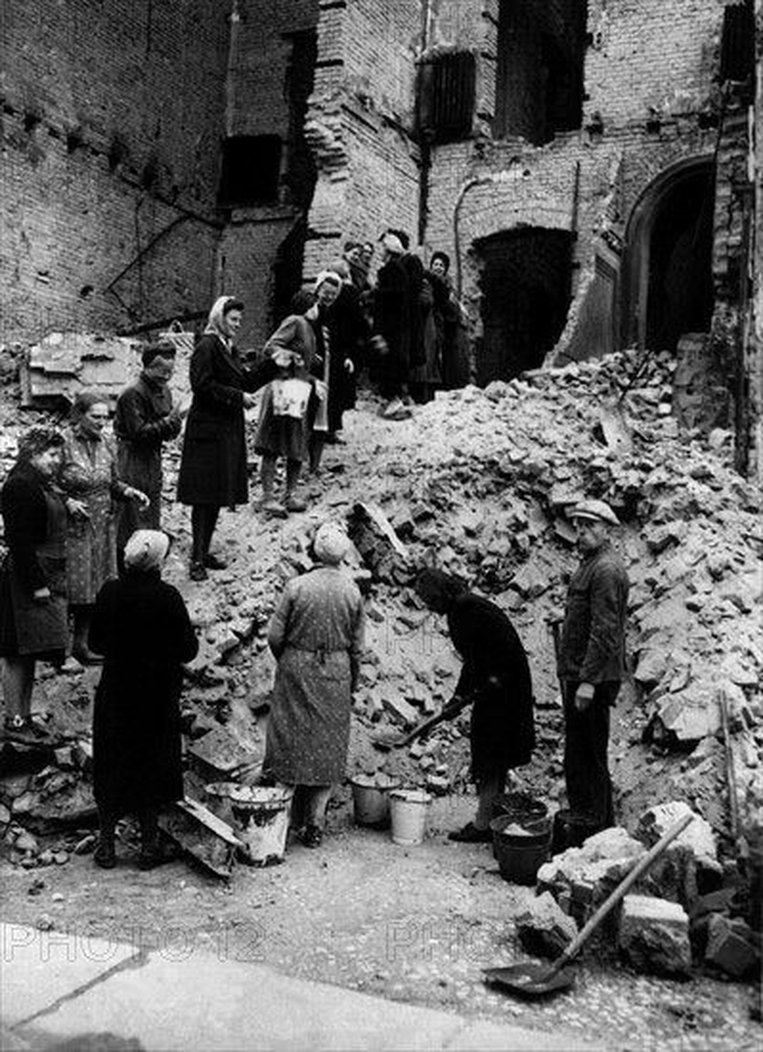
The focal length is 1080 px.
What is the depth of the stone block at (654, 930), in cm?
419.1
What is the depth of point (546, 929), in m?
4.293
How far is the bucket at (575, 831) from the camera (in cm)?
557.0
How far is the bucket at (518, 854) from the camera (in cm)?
526.2
